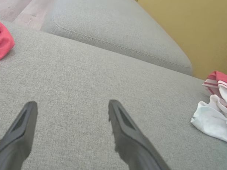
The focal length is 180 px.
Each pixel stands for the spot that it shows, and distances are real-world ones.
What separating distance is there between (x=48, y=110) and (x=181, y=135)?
0.596 feet

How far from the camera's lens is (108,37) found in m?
0.59

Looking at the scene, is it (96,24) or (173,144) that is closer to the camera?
(173,144)

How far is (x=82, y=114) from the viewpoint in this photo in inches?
8.63

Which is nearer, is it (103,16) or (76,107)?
(76,107)

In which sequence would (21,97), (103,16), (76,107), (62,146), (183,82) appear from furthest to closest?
(103,16) > (183,82) > (76,107) > (21,97) > (62,146)

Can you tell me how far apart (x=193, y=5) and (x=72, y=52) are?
0.77 metres

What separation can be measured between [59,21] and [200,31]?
576 millimetres

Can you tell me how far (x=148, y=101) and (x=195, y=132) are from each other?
0.250 feet

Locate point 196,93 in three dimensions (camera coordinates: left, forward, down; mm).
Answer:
(-160, 400, 17)

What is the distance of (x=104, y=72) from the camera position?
1.058 feet

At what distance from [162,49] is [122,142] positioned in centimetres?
63.3

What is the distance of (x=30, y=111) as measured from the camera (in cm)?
8.7

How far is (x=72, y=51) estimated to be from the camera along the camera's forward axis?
349 millimetres

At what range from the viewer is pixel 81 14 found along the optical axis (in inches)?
24.52

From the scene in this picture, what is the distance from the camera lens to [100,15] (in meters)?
0.67

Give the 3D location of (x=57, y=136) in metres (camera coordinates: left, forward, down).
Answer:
(0.058, 0.180, 0.055)

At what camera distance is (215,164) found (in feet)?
0.83

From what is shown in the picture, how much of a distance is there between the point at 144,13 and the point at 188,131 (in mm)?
871

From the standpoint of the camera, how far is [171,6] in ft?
3.52

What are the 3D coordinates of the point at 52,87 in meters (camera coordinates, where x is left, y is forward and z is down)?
(0.081, 0.234, 0.003)

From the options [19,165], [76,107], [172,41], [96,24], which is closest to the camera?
[19,165]
